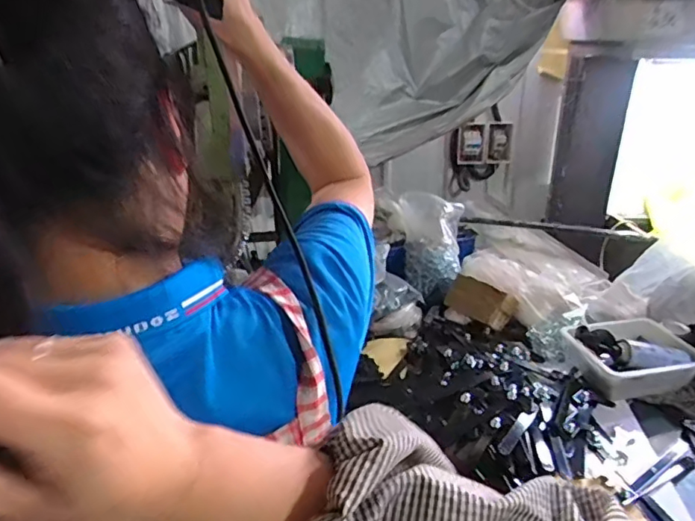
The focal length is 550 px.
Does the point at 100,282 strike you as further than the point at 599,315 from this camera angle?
No

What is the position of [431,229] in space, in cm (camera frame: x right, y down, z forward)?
(21.9, -8.0, 141.7)

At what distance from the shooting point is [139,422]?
0.744 ft

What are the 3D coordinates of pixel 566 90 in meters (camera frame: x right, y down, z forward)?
(0.682, -0.528, 1.673)

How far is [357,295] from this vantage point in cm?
47.4

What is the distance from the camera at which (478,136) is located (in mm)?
1814

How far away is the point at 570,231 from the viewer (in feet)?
4.919

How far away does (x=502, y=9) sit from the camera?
1.409m

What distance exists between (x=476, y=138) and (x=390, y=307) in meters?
0.824

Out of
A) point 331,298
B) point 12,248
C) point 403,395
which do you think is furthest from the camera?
point 403,395

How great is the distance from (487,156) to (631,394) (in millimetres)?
1015

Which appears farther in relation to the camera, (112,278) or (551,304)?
(551,304)

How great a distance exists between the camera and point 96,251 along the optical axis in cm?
35.1

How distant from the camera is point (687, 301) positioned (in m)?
1.216

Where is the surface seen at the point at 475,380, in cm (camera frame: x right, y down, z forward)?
(24.1, 22.5, 101.9)

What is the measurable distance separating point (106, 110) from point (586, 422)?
0.934m

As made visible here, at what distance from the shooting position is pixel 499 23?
143.0 centimetres

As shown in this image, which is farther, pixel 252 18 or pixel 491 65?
pixel 491 65

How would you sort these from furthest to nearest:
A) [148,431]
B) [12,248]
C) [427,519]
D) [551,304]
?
1. [551,304]
2. [12,248]
3. [427,519]
4. [148,431]

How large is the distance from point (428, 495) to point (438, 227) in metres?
1.170

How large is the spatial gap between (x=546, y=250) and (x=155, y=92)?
4.296ft

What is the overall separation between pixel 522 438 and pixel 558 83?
1.241 meters

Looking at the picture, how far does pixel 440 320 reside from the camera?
128.1cm
